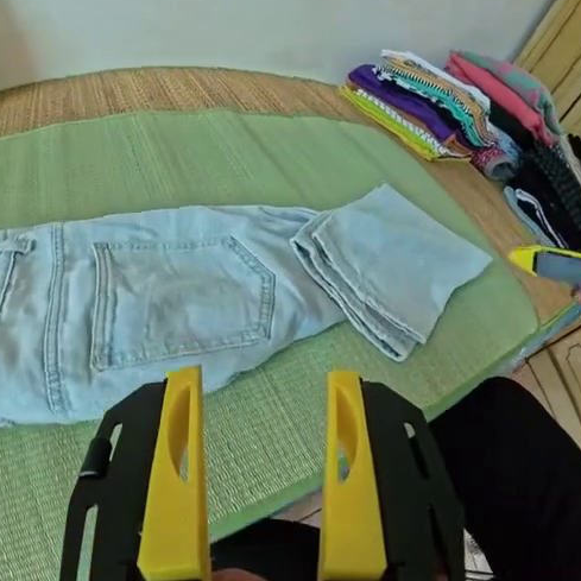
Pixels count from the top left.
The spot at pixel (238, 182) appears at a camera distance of 56.0 cm.
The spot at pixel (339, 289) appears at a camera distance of 46.3 cm.
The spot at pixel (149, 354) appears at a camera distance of 31.5 cm.
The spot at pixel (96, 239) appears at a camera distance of 37.3 cm.
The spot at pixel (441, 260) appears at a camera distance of 60.3 cm.
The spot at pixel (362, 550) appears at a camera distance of 5.4 cm.
